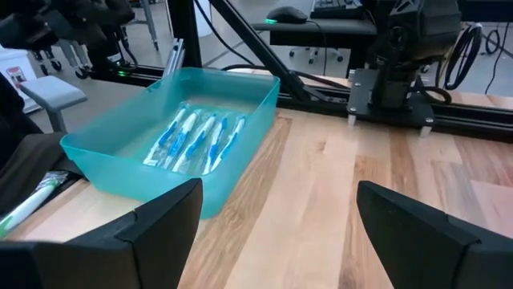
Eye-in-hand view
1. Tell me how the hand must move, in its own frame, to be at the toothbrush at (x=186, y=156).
left: 10.3 cm, down: 7.8 cm, forward: 22.0 cm
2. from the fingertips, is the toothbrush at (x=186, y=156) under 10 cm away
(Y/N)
N
